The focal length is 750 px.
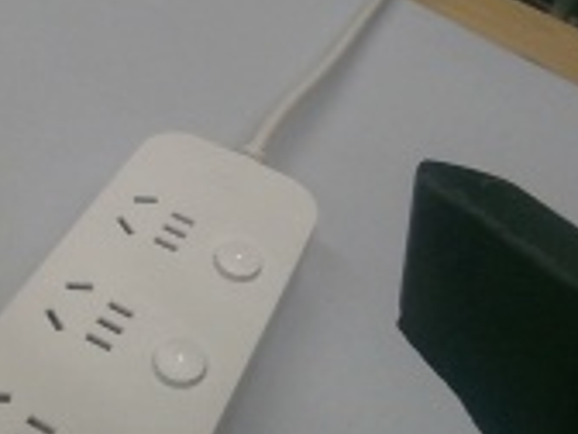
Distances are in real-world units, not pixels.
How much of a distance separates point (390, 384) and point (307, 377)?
0.091 ft

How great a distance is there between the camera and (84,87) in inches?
12.63

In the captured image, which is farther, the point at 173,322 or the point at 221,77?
the point at 221,77

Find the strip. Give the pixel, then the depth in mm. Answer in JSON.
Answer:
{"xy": [142, 339], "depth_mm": 210}

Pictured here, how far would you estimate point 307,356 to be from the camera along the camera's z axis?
0.857 feet

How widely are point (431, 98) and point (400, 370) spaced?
6.27 inches

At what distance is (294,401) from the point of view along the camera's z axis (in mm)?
248

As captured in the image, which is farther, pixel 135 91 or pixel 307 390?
pixel 135 91

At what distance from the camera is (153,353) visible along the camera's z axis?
20.8 centimetres

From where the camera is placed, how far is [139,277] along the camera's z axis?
0.224 meters

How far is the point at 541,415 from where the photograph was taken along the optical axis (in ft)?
0.279

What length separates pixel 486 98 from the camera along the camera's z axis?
15.51 inches

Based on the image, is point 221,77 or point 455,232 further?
point 221,77

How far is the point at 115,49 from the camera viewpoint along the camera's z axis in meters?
0.344

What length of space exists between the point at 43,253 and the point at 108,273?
0.159 feet

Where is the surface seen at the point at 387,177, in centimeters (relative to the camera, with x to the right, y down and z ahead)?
(3.9, -1.7, 33.5)

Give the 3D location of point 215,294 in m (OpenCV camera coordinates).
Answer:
(-0.023, 0.023, 0.228)

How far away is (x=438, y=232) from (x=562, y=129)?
315 millimetres
